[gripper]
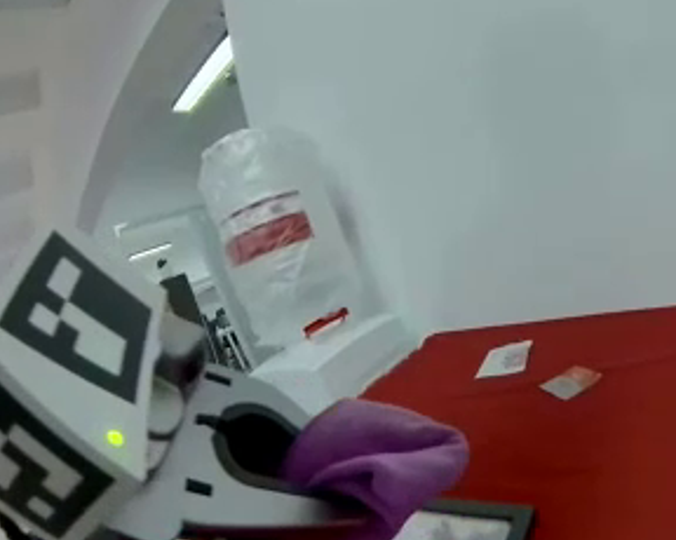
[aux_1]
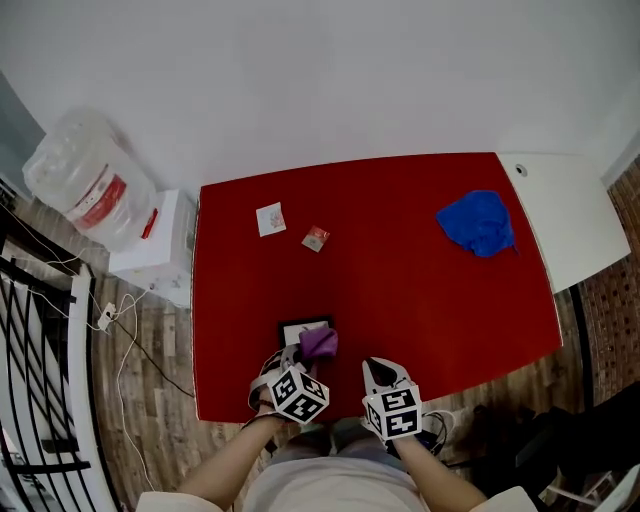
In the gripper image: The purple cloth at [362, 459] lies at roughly 15.9 centimeters from the camera.
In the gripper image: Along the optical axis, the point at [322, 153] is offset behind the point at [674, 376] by 72.0 centimeters.
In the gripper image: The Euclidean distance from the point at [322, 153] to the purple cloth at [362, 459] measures 92.8 centimeters.
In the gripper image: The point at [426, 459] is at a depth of 15.1 centimeters.
